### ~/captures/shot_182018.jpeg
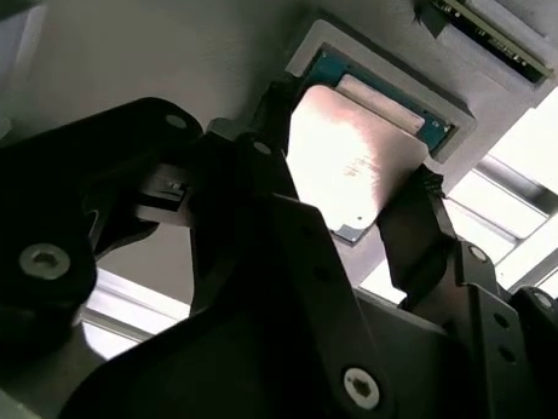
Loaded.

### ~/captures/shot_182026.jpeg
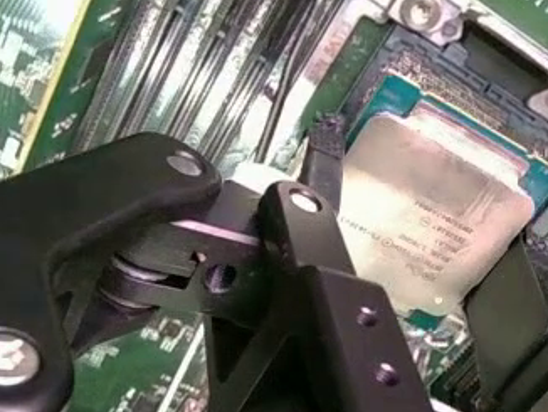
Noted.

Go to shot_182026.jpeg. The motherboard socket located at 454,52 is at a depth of 15 cm.
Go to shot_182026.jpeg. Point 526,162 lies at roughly 14 cm from the camera.
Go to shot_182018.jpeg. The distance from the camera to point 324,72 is 13 cm.
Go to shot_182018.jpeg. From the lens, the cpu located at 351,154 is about 14 cm away.
